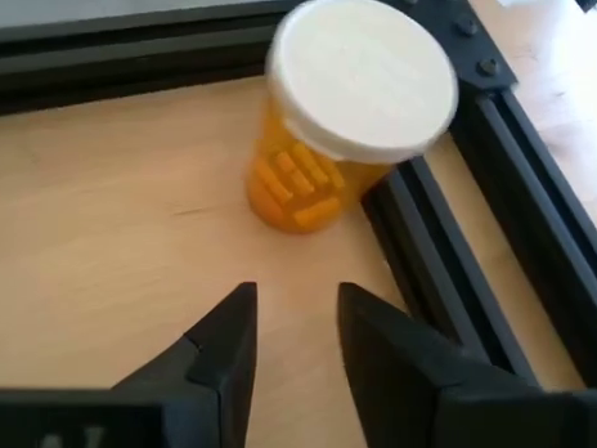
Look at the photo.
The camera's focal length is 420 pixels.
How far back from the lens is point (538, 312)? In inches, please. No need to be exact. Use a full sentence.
The picture puts point (538, 312) at a depth of 7 in.
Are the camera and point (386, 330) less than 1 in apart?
No
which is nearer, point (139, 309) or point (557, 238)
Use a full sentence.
Comparing how far point (139, 309) and point (557, 238) are from the camera, the nearer is point (139, 309).
